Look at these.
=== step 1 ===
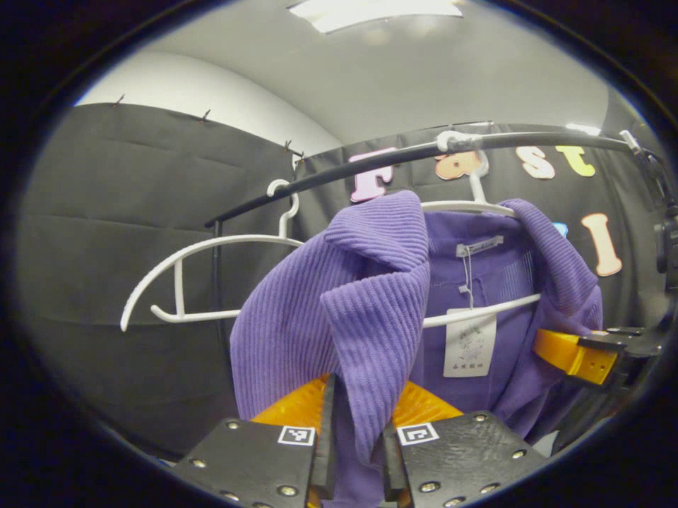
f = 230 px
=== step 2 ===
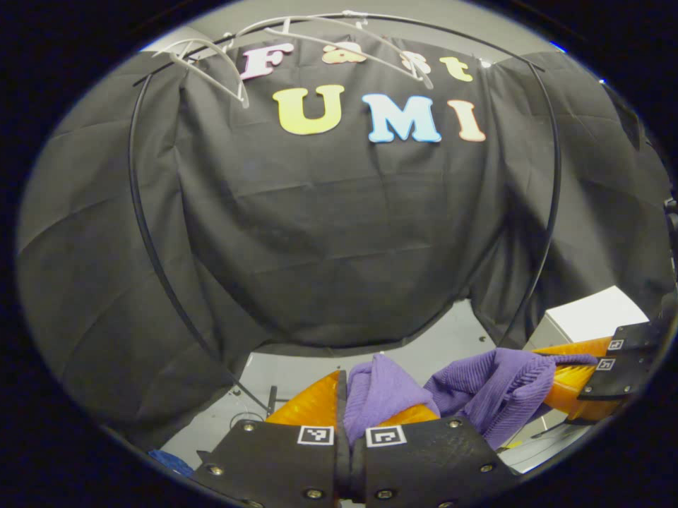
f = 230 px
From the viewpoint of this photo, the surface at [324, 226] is 928mm away.
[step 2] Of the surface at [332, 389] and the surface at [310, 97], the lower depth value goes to the surface at [332, 389].
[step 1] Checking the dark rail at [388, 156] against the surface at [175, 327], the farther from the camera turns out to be the surface at [175, 327].
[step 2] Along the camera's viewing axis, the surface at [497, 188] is 922mm out.
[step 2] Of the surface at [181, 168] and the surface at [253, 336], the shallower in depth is the surface at [181, 168].
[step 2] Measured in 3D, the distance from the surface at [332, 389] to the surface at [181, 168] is 1114mm.
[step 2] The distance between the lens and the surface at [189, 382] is 651mm.
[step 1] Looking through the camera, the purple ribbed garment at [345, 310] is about 90mm away.
